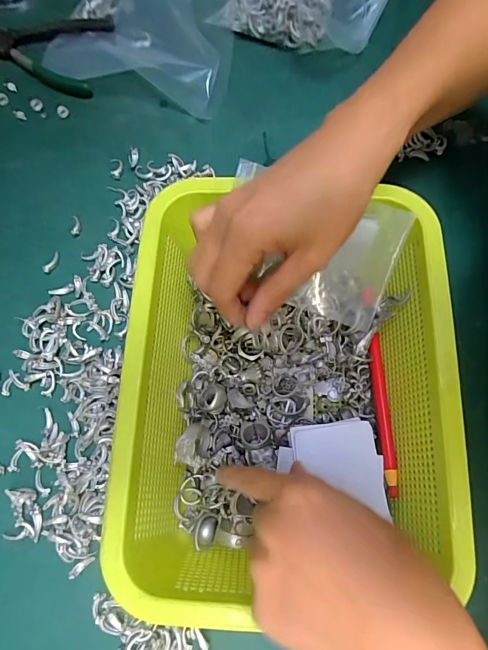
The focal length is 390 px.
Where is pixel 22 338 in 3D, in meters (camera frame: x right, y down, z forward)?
(-0.179, 0.015, 0.317)

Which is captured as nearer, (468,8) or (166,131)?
(468,8)

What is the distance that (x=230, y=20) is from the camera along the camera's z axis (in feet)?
1.493

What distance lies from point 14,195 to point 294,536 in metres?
0.378

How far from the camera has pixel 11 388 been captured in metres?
0.301

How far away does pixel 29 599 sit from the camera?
0.246 metres

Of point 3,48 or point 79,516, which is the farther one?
point 3,48

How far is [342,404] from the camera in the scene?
0.921 ft

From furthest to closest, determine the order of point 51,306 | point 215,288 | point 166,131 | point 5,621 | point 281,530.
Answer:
point 166,131 → point 51,306 → point 5,621 → point 215,288 → point 281,530

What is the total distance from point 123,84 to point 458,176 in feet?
1.089

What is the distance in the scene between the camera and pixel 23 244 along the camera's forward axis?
359 millimetres

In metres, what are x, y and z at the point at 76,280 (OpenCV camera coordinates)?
(-0.140, -0.034, 0.336)

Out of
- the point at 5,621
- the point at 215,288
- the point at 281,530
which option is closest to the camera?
the point at 281,530

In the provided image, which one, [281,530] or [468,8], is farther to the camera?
[468,8]

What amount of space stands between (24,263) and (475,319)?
0.386 m

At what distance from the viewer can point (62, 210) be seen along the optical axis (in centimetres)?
37.0

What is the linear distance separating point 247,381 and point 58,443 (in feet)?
0.489

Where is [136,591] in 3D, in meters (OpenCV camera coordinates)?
(-0.055, 0.136, 0.179)

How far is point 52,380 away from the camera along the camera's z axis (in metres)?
0.303

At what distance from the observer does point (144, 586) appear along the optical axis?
18.1cm

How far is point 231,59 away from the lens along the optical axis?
42.5cm

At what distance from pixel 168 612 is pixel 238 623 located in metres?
0.036

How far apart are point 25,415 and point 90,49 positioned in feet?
1.192
